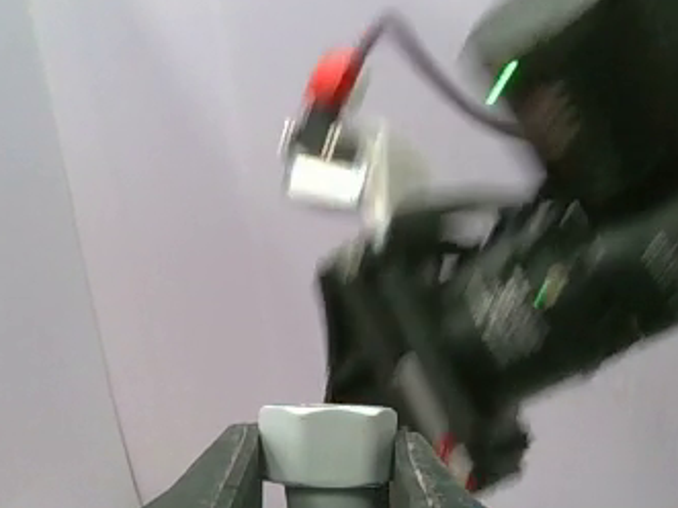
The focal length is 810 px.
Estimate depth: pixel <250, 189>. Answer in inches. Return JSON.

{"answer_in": 32.8}

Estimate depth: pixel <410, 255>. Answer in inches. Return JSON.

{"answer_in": 11.2}

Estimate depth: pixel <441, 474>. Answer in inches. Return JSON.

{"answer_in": 4.5}

